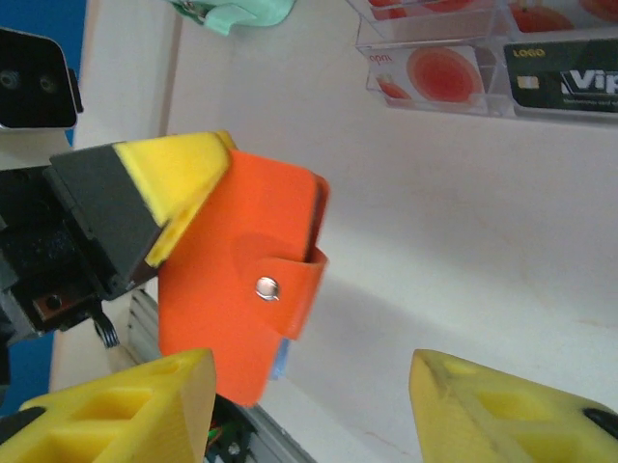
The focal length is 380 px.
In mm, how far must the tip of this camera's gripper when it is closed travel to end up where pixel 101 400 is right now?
46

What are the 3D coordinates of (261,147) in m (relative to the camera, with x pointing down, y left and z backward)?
(-0.099, 0.054, -0.446)

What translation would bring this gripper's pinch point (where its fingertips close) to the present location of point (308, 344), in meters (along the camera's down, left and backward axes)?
(0.078, 0.000, -0.281)

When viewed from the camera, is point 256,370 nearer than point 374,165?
Yes

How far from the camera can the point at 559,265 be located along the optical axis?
223mm

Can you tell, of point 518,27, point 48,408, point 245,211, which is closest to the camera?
point 48,408

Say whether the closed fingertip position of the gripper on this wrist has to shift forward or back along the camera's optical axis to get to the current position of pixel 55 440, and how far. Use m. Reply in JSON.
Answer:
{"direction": "back", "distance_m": 0.035}

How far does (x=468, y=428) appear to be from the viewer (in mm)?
62

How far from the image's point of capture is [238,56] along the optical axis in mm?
493

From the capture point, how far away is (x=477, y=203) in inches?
10.23

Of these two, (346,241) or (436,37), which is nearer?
(436,37)

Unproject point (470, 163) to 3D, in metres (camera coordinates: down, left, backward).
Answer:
(-0.048, -0.115, -0.265)

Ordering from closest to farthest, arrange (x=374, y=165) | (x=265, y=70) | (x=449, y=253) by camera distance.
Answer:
(x=449, y=253), (x=374, y=165), (x=265, y=70)

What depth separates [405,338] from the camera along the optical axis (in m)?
0.30

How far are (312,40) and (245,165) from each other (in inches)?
11.46

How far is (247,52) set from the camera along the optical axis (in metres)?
0.48

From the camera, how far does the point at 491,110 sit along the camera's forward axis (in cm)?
24.9

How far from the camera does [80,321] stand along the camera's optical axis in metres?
0.17

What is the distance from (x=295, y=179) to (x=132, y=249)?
0.230 feet

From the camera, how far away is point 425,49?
238 mm

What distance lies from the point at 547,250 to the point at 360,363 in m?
0.17

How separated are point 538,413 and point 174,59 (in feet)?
2.34

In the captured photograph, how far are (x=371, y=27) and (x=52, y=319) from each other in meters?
0.28

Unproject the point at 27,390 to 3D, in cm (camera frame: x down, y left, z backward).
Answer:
(27.1, 47.8, -64.2)

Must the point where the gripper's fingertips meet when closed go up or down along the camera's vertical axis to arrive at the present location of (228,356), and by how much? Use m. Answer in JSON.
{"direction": "down", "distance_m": 0.022}

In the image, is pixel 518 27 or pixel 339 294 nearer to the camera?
pixel 518 27

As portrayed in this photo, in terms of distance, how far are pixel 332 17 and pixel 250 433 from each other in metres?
0.46
